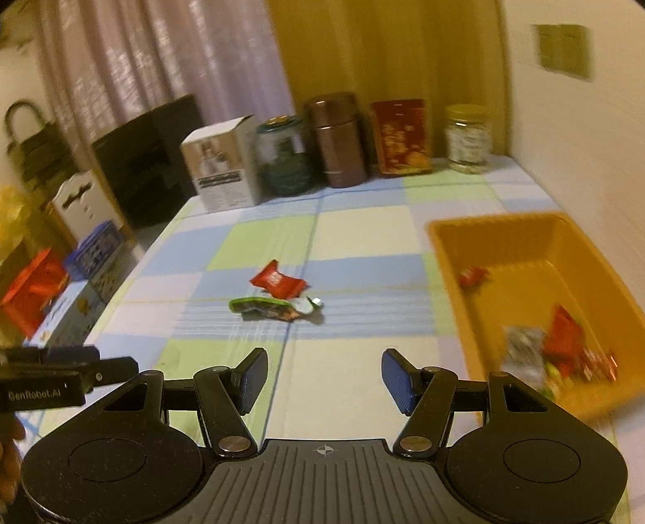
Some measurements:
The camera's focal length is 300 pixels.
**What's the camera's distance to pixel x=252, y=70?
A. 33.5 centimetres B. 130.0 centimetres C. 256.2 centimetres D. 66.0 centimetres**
B

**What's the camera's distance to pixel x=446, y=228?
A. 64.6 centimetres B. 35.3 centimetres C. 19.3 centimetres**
B

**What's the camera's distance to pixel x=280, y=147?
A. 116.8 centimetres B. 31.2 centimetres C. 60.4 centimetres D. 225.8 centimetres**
C

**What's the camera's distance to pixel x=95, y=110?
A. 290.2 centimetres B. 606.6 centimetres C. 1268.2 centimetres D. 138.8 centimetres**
D

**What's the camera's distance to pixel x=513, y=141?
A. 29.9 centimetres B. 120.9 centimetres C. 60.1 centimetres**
C

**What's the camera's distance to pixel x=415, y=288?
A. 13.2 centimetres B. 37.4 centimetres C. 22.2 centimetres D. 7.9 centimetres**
B

